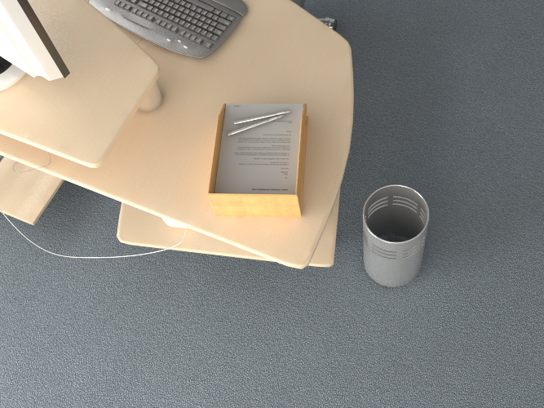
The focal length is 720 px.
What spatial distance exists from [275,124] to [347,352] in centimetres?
91

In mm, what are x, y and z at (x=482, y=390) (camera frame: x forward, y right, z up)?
(2317, 691, -612)

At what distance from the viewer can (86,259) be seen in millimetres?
2723

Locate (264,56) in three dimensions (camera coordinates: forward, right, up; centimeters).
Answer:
(214, -2, 43)

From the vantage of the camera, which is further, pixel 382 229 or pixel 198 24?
pixel 382 229

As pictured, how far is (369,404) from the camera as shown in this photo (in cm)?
234

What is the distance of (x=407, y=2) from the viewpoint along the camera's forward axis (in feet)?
10.3

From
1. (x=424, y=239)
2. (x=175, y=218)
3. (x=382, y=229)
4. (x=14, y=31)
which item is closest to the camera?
(x=14, y=31)

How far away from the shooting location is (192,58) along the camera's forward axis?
2165 millimetres

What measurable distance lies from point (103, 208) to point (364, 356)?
3.78 ft

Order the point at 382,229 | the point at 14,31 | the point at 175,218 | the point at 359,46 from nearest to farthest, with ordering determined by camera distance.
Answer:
the point at 14,31 < the point at 175,218 < the point at 382,229 < the point at 359,46

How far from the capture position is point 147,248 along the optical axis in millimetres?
2716

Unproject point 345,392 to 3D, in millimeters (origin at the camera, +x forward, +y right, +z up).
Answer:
(2371, 244, -628)

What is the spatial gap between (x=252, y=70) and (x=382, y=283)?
895 millimetres

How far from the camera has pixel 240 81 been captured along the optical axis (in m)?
2.11

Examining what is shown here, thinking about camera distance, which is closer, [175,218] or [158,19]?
[175,218]

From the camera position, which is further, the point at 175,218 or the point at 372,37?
the point at 372,37

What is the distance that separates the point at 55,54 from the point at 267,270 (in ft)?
3.63

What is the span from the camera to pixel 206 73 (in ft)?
7.00

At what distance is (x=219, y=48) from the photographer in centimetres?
217

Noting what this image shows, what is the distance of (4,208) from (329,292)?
122 cm

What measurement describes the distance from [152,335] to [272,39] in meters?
1.10

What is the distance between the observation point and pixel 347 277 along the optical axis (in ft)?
8.41
